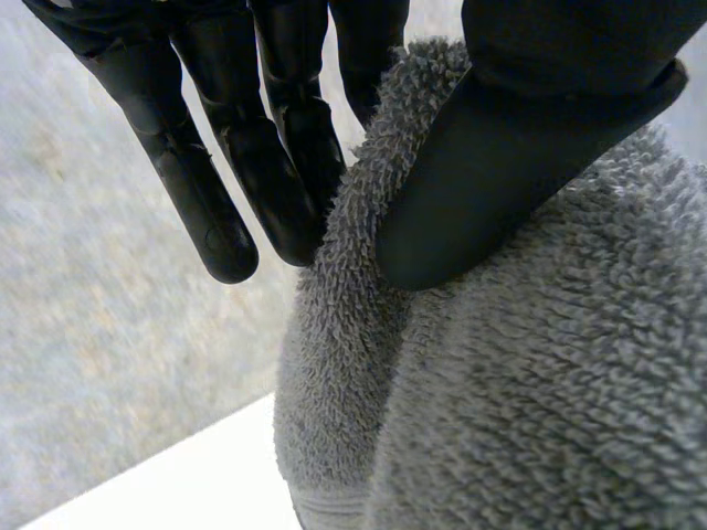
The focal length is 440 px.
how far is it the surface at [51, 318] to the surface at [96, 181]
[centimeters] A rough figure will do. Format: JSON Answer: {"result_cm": 18}
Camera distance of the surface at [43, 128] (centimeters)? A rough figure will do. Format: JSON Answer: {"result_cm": 51}
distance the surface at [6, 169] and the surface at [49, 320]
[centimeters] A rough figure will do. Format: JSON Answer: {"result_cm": 18}
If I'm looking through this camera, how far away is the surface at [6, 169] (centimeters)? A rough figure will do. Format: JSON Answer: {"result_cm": 50}
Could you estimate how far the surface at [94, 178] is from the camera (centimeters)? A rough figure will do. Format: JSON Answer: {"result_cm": 53}
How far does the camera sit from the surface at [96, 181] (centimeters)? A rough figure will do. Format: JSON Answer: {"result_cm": 54}
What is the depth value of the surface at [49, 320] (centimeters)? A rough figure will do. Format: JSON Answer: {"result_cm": 52}
